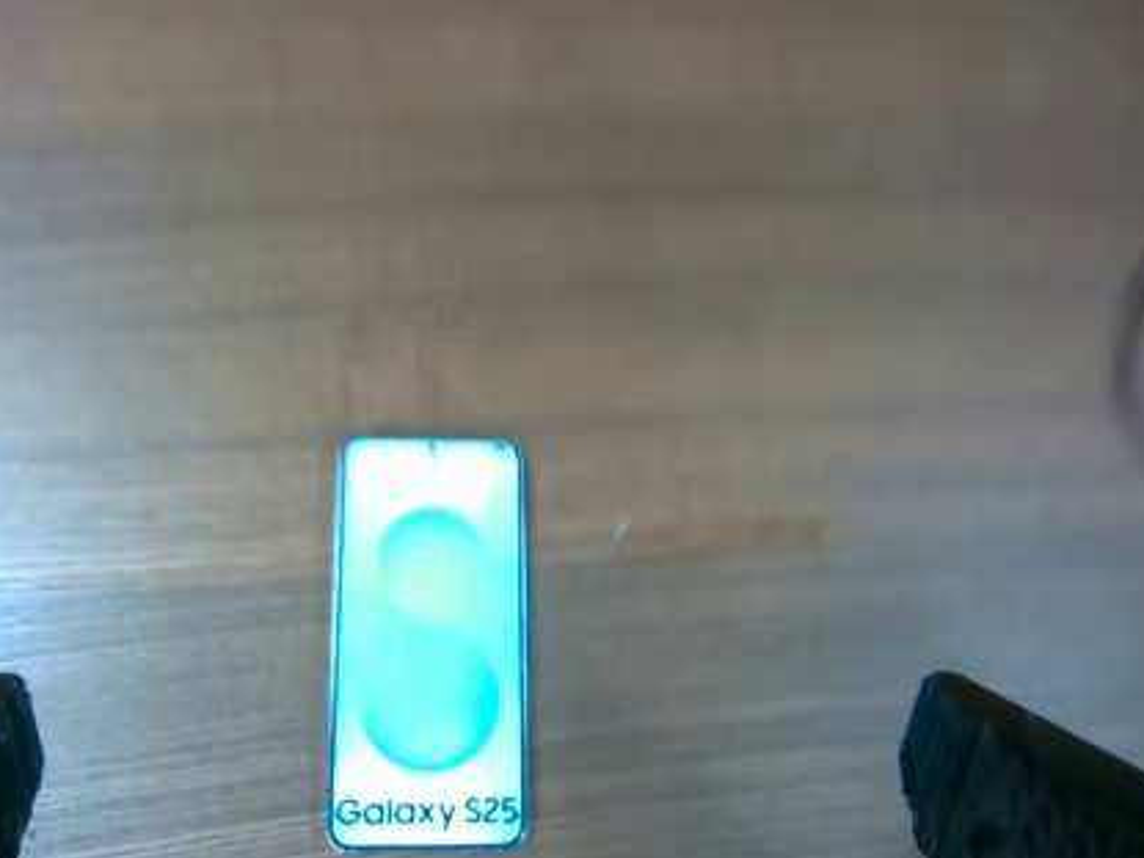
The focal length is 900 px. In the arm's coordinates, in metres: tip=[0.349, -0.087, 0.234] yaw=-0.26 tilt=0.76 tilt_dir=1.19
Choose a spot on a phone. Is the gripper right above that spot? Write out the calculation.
Phone: at (431, 489)
Going straight down, the gripper lands at: (397, 689)
Offset right in the picture ≈ 0.010 m
Offset up in the picture ≈ 0.073 m
Picture right, in the arm's axes = (cos(yaw), sin(yaw)) = (cos(-0.26), sin(-0.26)) = (0.966, -0.257)
Picture up, in the arm's axes = (-sin(yaw), cos(yaw)) = (0.257, 0.966)
Move = offset right × picture right + offset up × picture up = 0.010 × (0.966, -0.257) + 0.073 × (0.257, 0.966) = (0.028, 0.068) m
Target = tip + move = (0.349, -0.087) + (0.028, 0.068) = (0.377, -0.019) m
Length of the move = √(0.028² + 0.068²) = 0.074 m
Lined up (within 0.02 m)? 0.074 ≥ 0.02, so no
